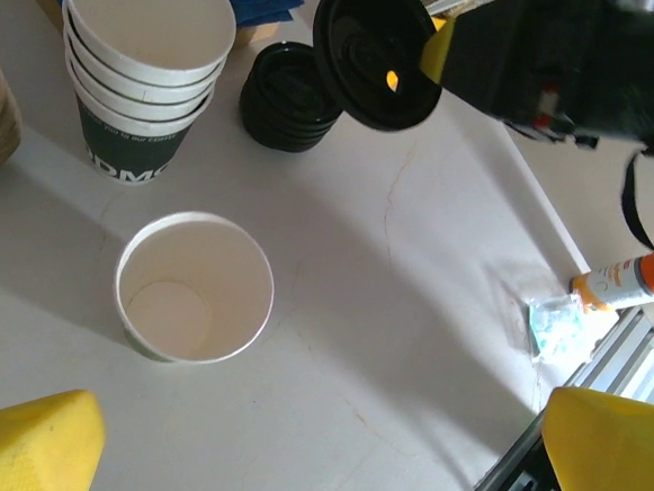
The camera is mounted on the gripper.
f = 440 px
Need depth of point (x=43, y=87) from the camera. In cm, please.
roughly 34.9 cm
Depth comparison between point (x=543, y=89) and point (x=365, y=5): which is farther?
point (x=365, y=5)
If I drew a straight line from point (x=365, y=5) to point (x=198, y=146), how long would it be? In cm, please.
roughly 20.1 cm
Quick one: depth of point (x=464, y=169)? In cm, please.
roughly 56.7 cm
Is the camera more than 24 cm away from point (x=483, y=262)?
yep
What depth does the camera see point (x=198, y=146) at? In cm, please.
roughly 39.7 cm
